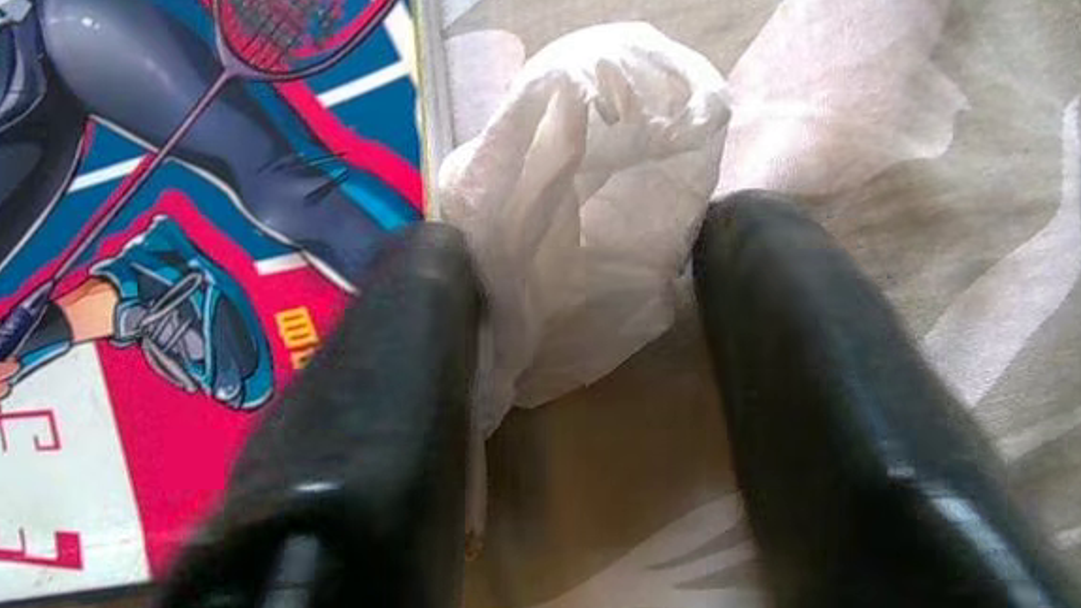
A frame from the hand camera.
1. Is the crumpled white tissue more than 2 inches in width?
1) Yes 2) No
2
2. What's the depth to the crumpled white tissue?
1) 5 inches 2) 3 inches
2
